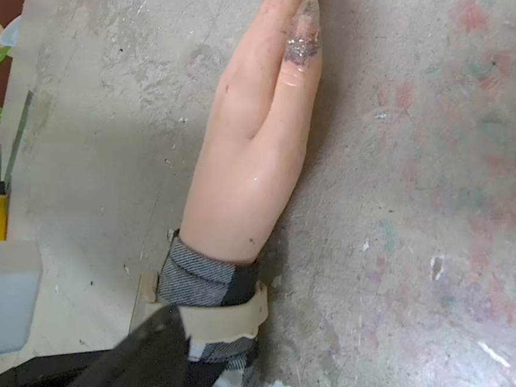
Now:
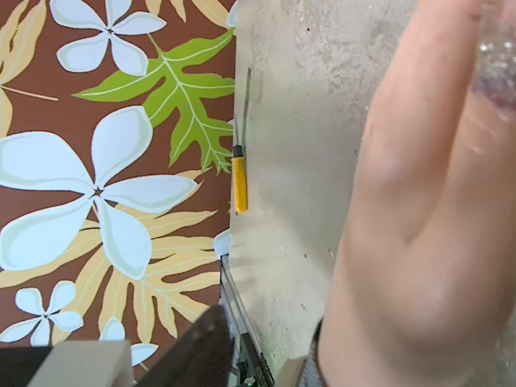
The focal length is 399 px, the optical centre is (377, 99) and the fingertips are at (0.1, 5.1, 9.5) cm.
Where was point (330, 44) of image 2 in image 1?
[146, 63]
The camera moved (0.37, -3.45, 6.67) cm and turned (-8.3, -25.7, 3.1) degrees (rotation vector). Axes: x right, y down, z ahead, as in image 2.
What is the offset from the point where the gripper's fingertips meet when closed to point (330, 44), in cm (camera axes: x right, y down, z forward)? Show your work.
Same point in image 1: (146, 63)
Lens distortion: small
Corrected for the turn = (146, 63) rotated by (8.3, 25.7, -3.1) degrees = (342, 18)
Parallax in y = 18 − 44 = -26 px
Pixels from centre = 18 − 99 = -81 px
Depth = (focal length × move down − pixels from centre × move ahead) / parallax = (399 × (-3.45) − (-81) × 6.67) / (-26) = (-1376.55 − (-540.27)) / (-26) = -836.28 / (-26) = 32.2 cm
Right of the camera ≈ -3.9 cm
Down from the camera ≈ -4.2 cm
From the fingertips = (right, down, depth) − fingertips = (-3.9, -4.2, 32.2) − (0.1, 5.1, 9.5) = (-4.0, -9.3, 22.7) cm
Between the fingers? no
